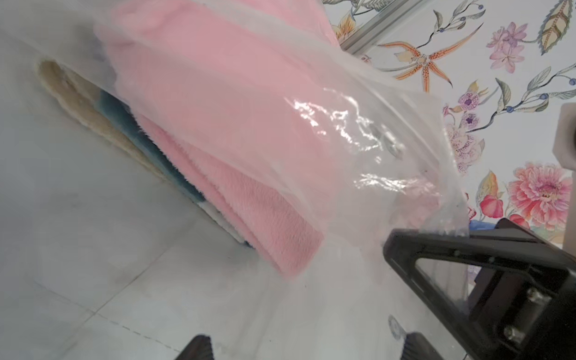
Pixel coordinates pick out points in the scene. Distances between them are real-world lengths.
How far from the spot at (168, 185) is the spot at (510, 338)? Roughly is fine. 29 cm
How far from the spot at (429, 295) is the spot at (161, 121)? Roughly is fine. 18 cm
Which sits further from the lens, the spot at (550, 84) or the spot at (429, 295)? the spot at (550, 84)
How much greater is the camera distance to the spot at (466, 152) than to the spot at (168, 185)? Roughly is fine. 31 cm
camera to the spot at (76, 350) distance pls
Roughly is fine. 20 cm
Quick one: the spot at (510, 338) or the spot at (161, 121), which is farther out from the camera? the spot at (161, 121)
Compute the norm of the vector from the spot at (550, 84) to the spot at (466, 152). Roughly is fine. 18 cm
